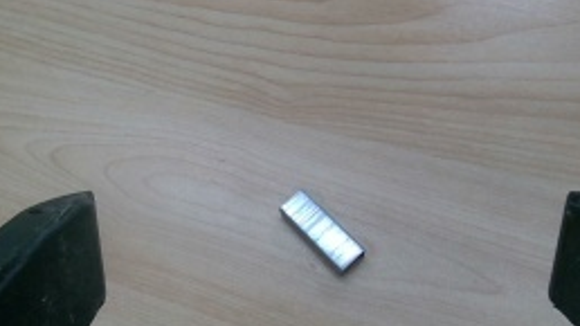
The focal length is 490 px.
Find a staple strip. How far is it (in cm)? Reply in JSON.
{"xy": [322, 232], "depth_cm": 19.0}
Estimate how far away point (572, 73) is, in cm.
21.2
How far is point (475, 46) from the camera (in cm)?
22.4
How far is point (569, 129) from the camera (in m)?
0.201
